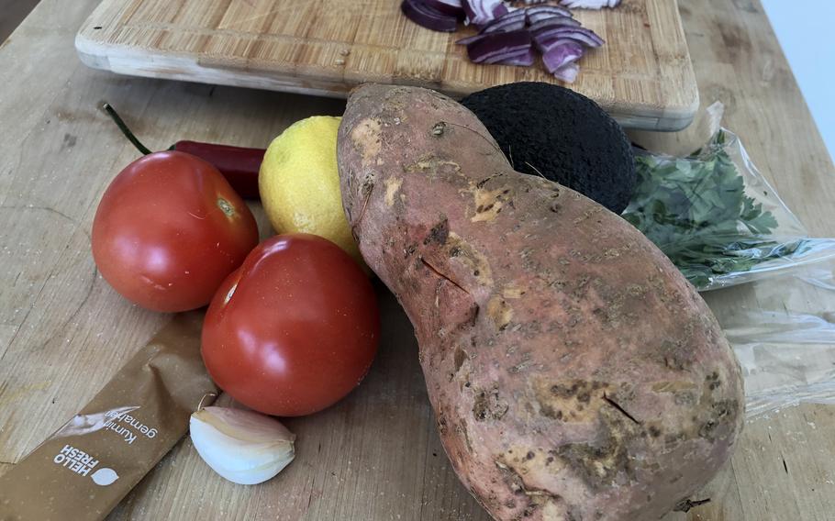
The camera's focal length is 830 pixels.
Operator: How far would I have to move to get from the avocado @ (560, 138) to the garlic clove @ (241, 443) in a straight line (cm)?
Robot: They're about 17.0 cm apart.
Operator: Determine the distance from the surface at (394, 436) to the lemon @ (306, 182). Measure in cm.
Robot: 11.2 cm or so.
Operator: please estimate depth for the red chili pepper @ (213, 154)
Measure in cm.
Robot: It's roughly 39.3 cm from the lens.
Operator: Find which of the cilantro bunch and the garlic clove lies farther from the camera.
Robot: The cilantro bunch.
Operator: Is the surface at (206, 43) set back farther from the camera than the lemon?
Robot: yes
Operator: Is the red tomato @ (292, 327) at less than 10 cm from the camera?
Robot: no
Operator: How much distance lies between the surface at (740, 288) and the red chili pepper @ (213, 154), point to point (cm)?
Robot: About 25.1 cm, straight-line.
